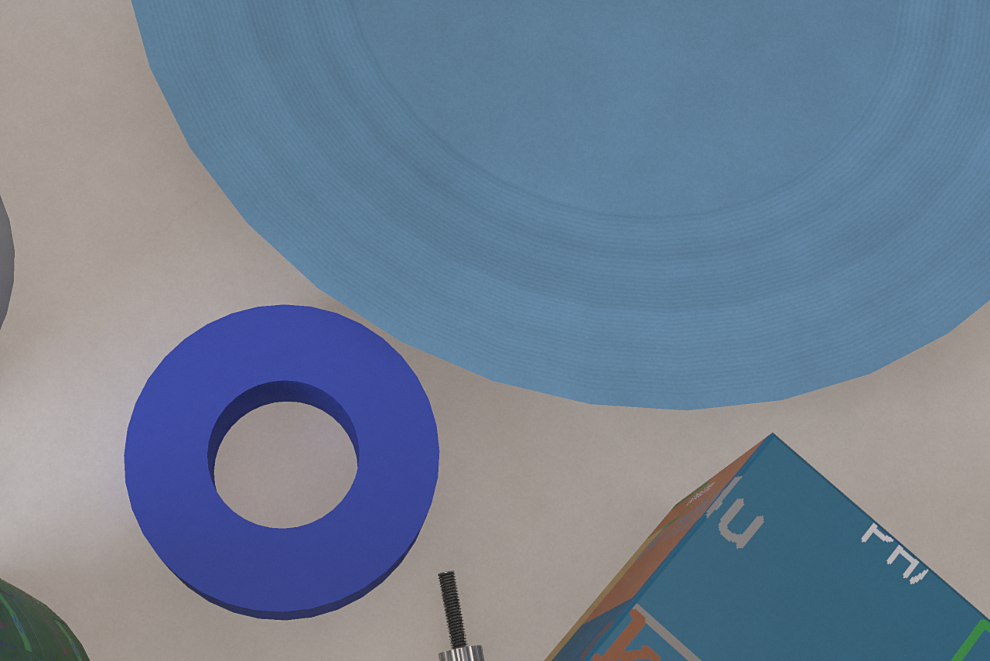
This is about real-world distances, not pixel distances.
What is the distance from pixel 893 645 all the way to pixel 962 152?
0.489ft

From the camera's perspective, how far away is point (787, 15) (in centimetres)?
36.4

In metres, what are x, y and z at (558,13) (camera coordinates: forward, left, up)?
(0.357, -0.016, 0.079)

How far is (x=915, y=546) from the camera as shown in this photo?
0.332 metres

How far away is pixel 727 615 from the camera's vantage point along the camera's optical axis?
0.244 metres

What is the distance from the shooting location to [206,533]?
29.6 cm

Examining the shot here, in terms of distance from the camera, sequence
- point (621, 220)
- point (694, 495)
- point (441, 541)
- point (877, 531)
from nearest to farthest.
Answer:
point (877, 531) < point (694, 495) < point (441, 541) < point (621, 220)

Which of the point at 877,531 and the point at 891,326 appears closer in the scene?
the point at 877,531

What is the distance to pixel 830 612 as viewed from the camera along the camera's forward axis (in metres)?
0.247

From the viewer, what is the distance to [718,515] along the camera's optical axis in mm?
249

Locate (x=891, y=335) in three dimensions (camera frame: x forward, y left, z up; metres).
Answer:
(0.324, -0.090, -0.001)

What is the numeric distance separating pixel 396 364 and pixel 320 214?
0.128ft

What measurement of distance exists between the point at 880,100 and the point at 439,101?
11.2 centimetres

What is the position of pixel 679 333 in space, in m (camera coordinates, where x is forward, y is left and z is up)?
(0.324, -0.042, -0.001)

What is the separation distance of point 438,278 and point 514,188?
3.5 cm

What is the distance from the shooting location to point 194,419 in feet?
0.992

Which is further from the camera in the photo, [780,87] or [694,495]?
[780,87]

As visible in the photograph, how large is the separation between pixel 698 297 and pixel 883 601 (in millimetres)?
101

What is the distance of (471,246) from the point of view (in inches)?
12.95

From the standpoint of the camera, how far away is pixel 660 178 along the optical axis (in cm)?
34.7

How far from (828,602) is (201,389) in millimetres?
138

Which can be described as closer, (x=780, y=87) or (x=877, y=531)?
(x=877, y=531)

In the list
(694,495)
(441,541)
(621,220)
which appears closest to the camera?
(694,495)
